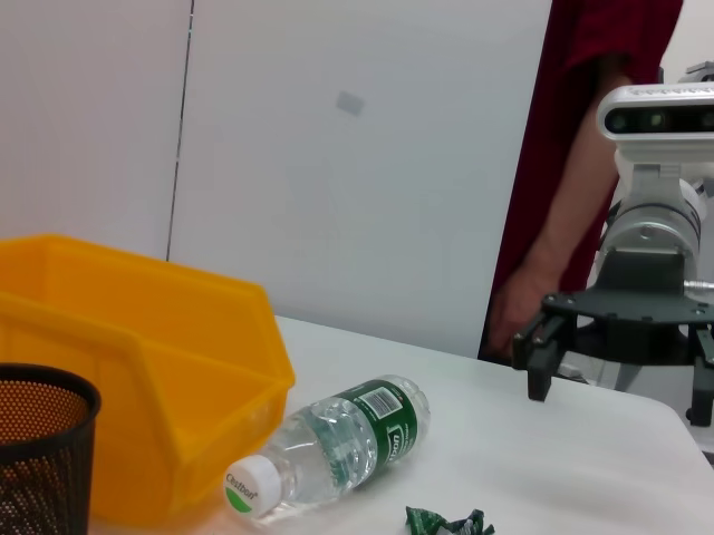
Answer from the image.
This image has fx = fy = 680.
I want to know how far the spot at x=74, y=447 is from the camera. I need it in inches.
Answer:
10.9 inches
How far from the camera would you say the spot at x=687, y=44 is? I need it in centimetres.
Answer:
209.0 centimetres
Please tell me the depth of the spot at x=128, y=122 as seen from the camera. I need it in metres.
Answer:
0.677 metres
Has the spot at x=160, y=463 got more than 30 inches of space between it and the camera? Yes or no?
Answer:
No
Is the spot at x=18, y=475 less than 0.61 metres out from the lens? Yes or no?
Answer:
Yes
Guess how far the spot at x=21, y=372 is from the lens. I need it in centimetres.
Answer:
31.9 centimetres
